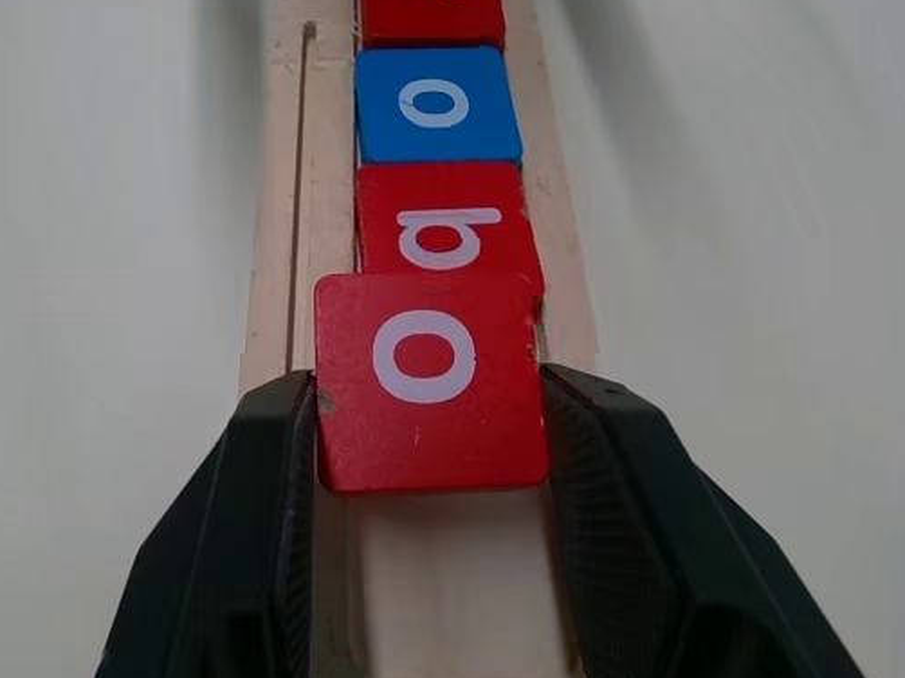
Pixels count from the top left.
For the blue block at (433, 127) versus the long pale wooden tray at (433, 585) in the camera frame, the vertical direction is up.
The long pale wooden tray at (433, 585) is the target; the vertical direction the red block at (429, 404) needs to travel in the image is down.
